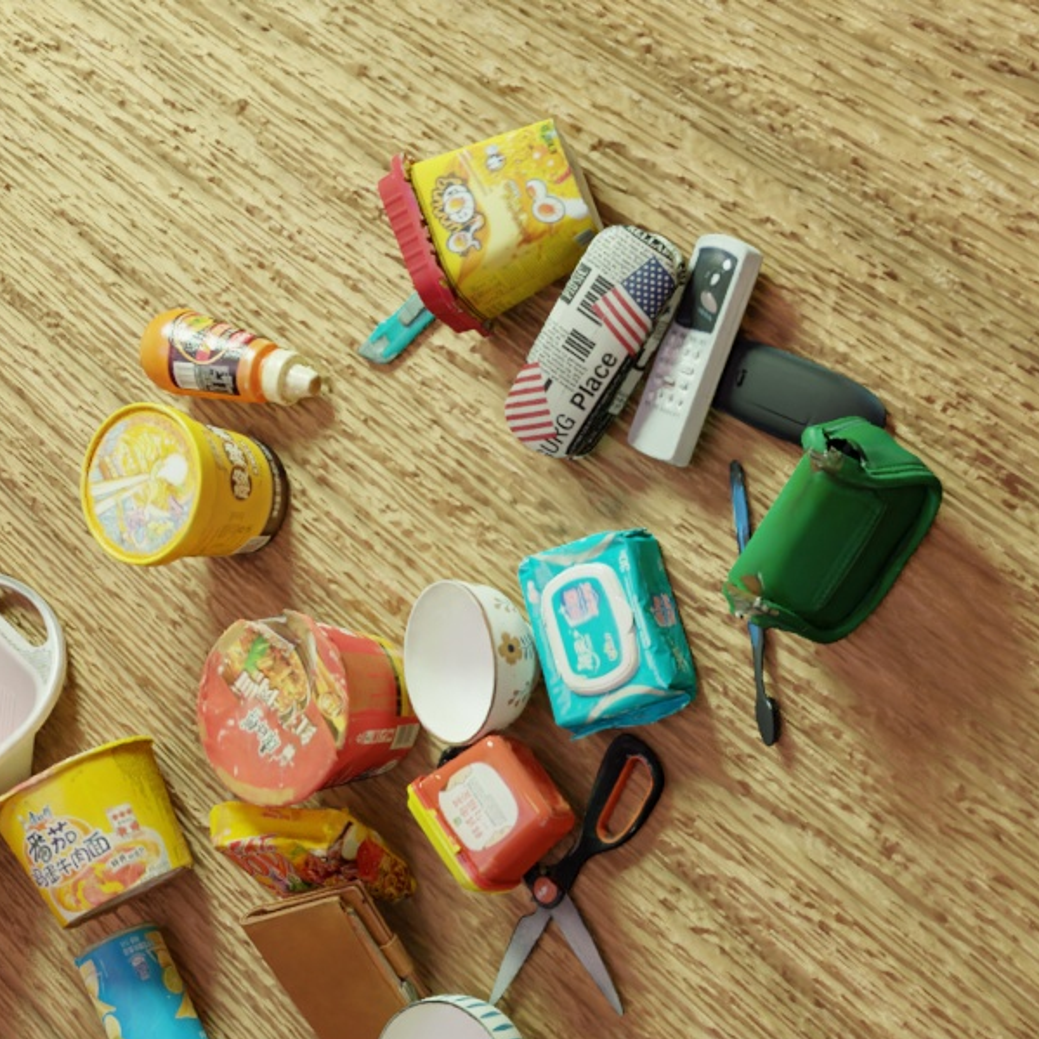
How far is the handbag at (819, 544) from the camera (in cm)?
95.2
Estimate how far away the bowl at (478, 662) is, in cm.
109.6
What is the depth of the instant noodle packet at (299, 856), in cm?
115.7
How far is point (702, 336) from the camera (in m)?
1.028
